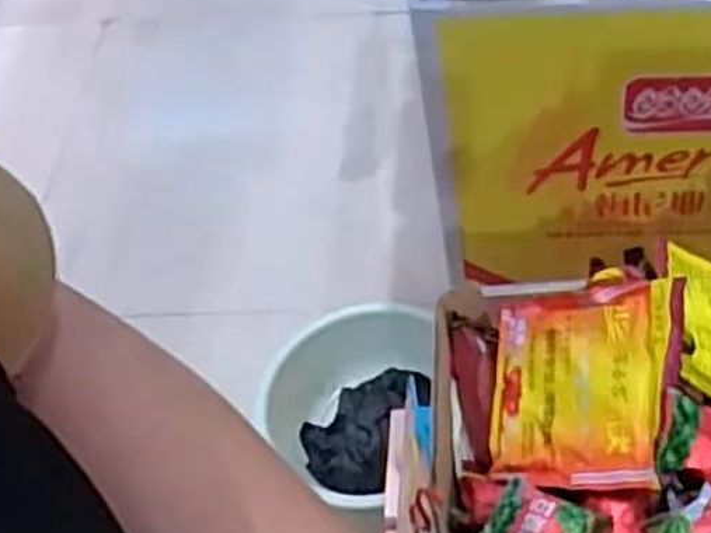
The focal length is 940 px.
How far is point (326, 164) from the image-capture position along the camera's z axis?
1905mm

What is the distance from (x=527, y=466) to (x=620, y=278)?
13.7 centimetres

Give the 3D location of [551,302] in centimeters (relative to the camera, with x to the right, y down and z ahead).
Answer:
(13.4, 2.4, 63.0)

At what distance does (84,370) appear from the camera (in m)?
0.35

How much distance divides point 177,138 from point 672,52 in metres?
1.33

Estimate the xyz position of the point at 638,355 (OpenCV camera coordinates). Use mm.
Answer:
(175, 55, 562)

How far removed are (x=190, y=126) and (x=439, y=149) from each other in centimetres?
105.4

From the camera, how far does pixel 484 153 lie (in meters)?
1.13

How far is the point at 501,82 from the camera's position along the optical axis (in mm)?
1037

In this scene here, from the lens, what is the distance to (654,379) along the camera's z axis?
0.56 m

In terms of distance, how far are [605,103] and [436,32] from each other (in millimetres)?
211

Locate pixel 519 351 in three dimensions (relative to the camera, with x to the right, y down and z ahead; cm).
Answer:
(11.0, 5.7, 62.3)

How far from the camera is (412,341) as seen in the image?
57.10 inches

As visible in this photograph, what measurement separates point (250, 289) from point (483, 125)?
1037 mm

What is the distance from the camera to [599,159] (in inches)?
43.83

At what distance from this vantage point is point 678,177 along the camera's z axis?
3.677 ft

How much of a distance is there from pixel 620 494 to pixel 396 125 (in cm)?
147.1

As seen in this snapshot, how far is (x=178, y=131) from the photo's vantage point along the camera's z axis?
210.4 centimetres
